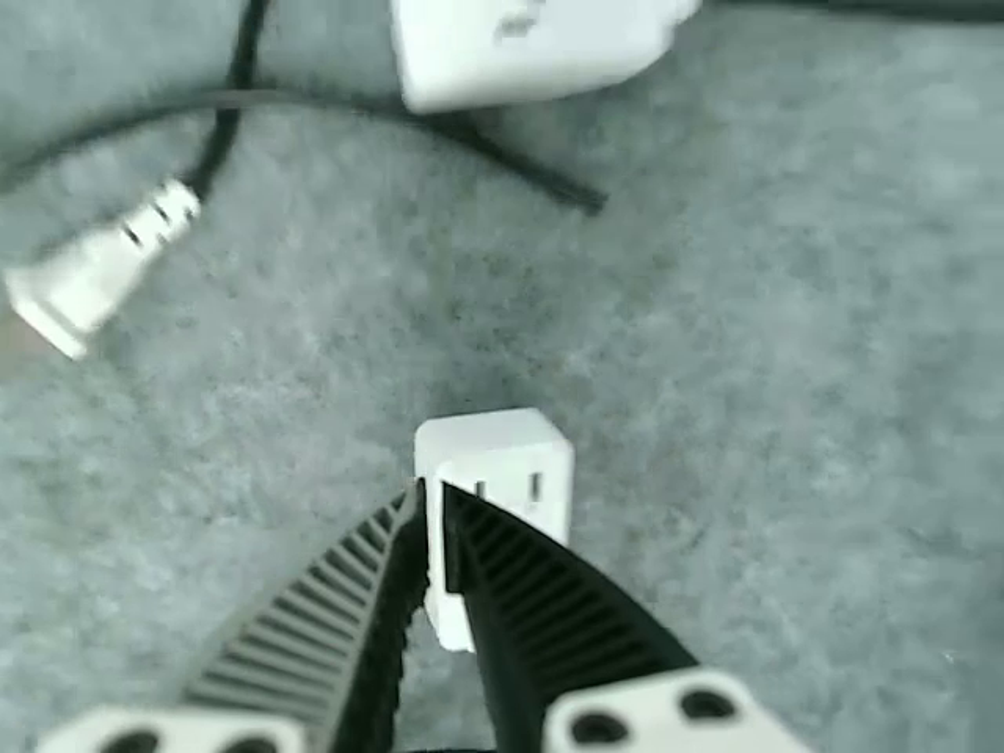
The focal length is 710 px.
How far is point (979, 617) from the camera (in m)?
0.179
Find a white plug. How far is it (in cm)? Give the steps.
Position in the image: (482, 54)
Endpoints: (397, 56), (659, 56)
Apparent size = 659 - 397 = 262 px
Actual size ≈ 5.0 cm
Distance = focal length · actual size / apparent size = 710 · 5.0 / 262 = 13.5 cm
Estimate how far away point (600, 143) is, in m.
0.141
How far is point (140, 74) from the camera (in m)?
0.138
